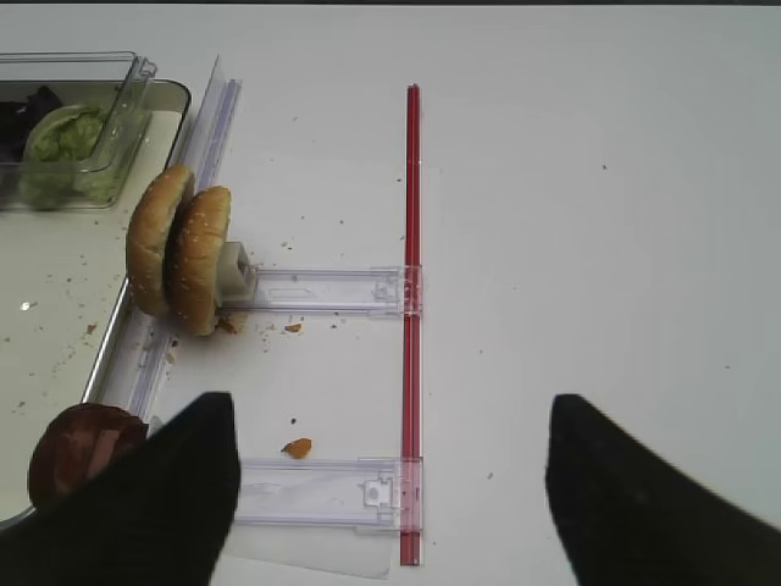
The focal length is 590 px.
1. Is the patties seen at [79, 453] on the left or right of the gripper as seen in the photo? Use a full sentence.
To grasp the patties seen at [79, 453], the jaws have to slide left.
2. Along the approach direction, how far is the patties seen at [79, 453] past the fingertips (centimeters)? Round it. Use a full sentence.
Projected onto the approach axis, the distance from the fingertips to the patties seen at [79, 453] comes to 13 centimeters.
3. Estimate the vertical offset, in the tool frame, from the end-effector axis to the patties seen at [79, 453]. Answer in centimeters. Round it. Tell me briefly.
Go 11 centimeters down.
